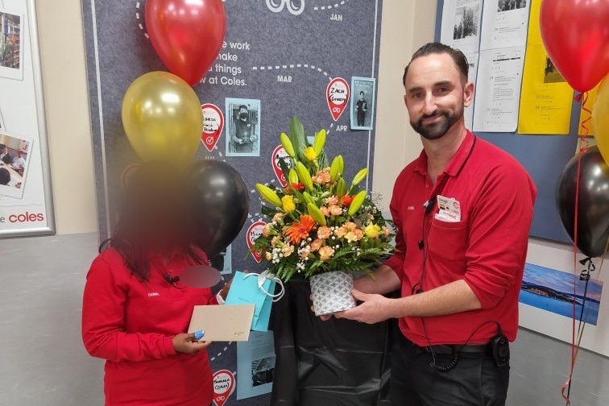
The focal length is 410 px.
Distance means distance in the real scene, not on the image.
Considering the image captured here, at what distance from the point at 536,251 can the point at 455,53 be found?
81 centimetres

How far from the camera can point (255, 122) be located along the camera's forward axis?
1.62 meters

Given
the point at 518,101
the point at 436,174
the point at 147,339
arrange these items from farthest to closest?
the point at 518,101 > the point at 436,174 > the point at 147,339

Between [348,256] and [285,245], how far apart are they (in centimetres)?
17

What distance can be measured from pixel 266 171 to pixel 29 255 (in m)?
0.87

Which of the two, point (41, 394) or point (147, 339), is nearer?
point (147, 339)

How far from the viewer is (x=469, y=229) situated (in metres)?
1.11

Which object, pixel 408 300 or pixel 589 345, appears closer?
pixel 408 300

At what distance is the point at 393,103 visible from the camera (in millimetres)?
1954

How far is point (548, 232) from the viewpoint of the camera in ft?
4.78

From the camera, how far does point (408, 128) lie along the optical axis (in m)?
2.01

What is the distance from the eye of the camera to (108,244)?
122 cm

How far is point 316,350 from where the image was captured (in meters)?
1.37

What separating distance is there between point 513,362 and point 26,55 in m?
1.99

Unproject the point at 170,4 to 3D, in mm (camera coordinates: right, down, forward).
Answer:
(-378, -559, 1165)

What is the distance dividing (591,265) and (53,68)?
1850 mm

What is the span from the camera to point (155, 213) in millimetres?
1021

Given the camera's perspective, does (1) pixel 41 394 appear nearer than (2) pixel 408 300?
No

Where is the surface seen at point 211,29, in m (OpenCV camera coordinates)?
(-0.27, -0.51, 1.21)

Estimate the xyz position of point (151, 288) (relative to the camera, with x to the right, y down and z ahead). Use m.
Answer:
(-0.39, 0.22, 1.06)

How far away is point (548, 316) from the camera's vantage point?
1.48 meters

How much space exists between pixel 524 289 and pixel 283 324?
91cm

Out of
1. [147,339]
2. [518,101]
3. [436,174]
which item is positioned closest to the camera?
[147,339]
